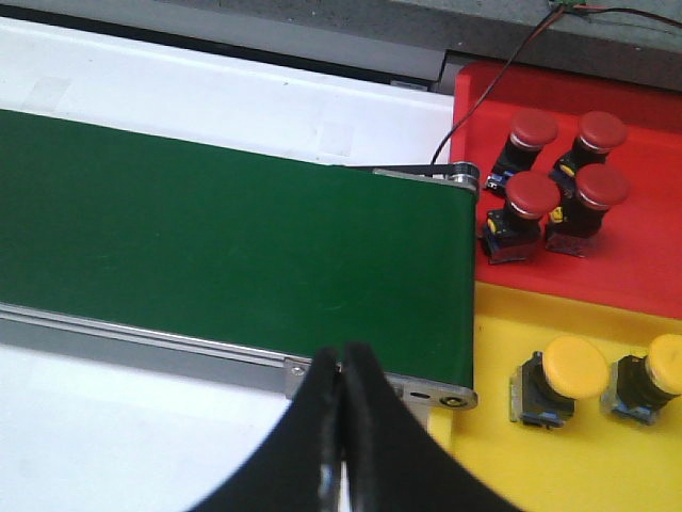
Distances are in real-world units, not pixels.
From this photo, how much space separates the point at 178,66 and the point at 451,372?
412 mm

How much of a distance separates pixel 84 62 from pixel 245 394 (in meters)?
0.38

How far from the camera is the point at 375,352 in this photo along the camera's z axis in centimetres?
30.7

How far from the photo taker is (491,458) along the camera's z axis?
343mm

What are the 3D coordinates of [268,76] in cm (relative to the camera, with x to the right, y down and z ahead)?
(-7.1, -17.0, 53.6)

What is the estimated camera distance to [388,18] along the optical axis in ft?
1.56

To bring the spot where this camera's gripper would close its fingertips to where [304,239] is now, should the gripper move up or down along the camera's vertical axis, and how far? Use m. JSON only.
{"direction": "up", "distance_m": 0.035}

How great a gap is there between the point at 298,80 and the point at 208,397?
0.33 meters

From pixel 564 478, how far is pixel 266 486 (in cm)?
33.5

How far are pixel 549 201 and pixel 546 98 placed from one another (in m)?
0.20

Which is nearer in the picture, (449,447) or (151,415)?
(449,447)

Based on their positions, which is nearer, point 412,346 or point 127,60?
point 412,346

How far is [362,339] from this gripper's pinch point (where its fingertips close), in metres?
0.20

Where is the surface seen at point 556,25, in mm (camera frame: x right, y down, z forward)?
(189, -188, 457)

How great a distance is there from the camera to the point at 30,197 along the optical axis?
0.35 m

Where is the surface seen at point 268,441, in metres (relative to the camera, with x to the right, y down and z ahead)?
(-0.010, 0.029, 0.077)

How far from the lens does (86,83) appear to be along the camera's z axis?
512 mm

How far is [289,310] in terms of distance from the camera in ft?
1.04

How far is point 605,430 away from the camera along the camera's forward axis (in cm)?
35.7

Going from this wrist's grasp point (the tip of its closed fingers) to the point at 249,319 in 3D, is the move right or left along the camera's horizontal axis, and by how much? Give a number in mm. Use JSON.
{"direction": "left", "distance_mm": 55}

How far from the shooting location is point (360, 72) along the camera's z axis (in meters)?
0.55

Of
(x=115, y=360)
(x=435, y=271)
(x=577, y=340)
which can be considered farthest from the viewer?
(x=115, y=360)

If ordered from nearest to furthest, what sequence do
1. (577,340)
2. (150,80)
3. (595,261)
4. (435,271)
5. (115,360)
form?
(577,340), (435,271), (115,360), (595,261), (150,80)

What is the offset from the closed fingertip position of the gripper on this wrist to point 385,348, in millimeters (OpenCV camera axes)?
(25, 29, 192)

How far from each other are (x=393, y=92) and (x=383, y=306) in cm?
28.9

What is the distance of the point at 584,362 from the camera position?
303 millimetres
